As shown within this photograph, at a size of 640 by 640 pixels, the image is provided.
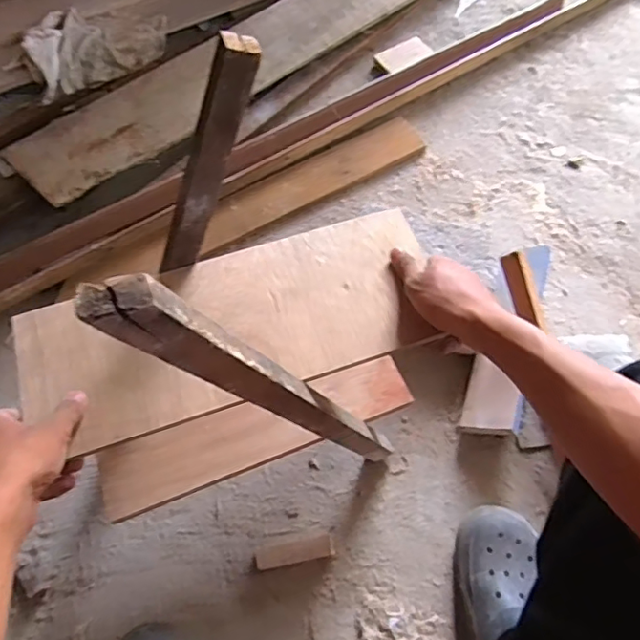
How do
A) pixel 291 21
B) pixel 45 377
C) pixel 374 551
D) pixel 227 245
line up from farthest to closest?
1. pixel 291 21
2. pixel 227 245
3. pixel 374 551
4. pixel 45 377

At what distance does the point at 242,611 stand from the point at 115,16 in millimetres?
1138

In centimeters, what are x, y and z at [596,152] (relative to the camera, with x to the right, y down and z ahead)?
(52.0, -31.5, 105.0)

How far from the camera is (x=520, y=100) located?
110.0 centimetres

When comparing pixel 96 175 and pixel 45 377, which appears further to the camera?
pixel 96 175

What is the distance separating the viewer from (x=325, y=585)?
0.737 metres

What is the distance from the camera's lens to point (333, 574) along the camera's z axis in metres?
0.743

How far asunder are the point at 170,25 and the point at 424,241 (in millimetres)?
738

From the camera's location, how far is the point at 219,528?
770 mm

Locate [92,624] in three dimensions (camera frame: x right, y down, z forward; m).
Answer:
(-0.293, 0.391, 0.717)

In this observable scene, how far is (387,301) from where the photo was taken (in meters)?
0.537

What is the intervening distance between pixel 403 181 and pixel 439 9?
483 mm

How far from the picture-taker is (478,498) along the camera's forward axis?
78.8 cm

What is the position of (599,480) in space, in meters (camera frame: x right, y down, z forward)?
(0.176, 0.101, 0.352)

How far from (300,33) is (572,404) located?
1000 mm

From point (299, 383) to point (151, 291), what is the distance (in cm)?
22.4

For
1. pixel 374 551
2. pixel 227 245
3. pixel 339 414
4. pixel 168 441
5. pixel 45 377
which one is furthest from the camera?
pixel 227 245

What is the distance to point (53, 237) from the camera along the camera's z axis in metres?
0.942

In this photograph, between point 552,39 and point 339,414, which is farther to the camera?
point 552,39

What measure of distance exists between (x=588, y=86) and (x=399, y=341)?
904mm

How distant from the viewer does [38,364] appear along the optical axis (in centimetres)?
50.1

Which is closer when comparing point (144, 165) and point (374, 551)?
point (374, 551)

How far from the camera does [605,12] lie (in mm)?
1217
